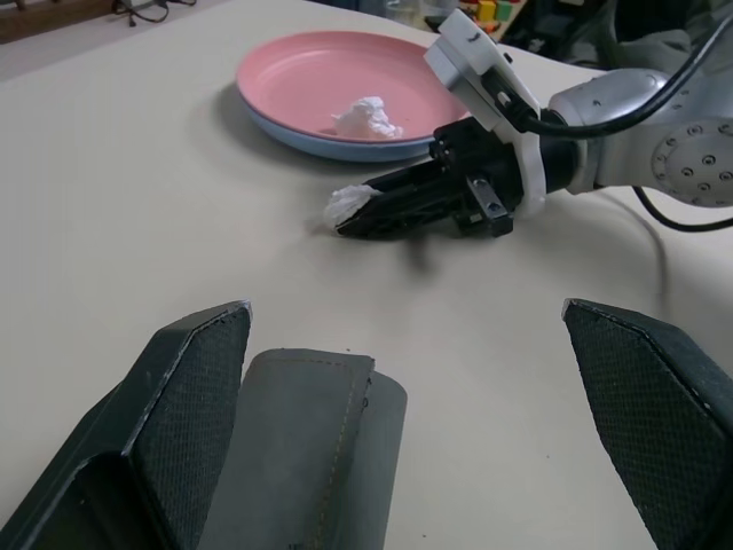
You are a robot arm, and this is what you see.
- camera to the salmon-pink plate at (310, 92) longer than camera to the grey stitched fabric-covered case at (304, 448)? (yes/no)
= yes
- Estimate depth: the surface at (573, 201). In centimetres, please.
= 31.8
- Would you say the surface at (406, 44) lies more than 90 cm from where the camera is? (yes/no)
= no
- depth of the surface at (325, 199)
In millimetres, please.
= 298
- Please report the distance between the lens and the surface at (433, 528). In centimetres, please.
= 16.2
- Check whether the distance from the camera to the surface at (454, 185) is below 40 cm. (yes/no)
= yes
